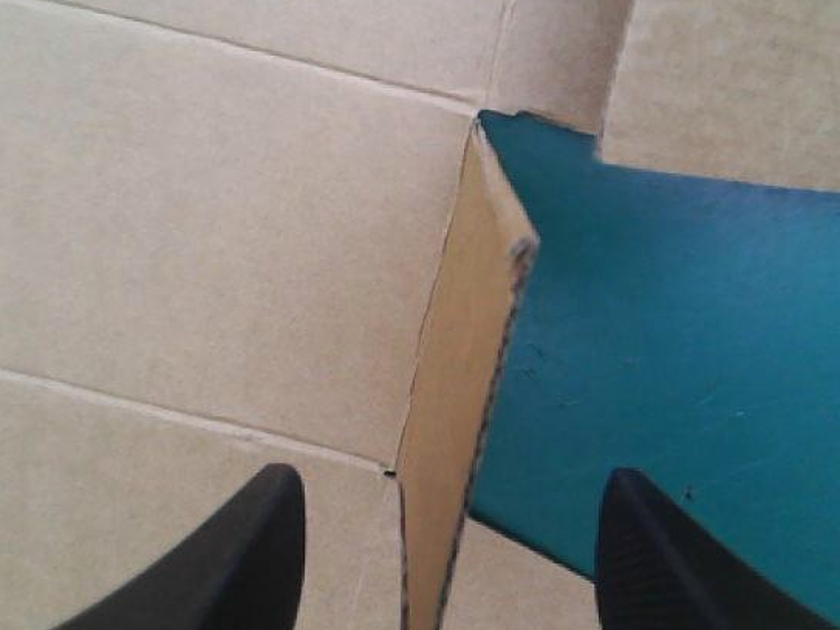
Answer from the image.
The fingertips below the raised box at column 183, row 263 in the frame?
yes
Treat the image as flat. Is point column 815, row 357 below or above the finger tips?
above
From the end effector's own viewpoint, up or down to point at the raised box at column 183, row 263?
up
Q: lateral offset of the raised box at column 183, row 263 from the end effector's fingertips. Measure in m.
left by 0.07 meters
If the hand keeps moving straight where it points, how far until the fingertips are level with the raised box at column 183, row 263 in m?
around 0.09 meters
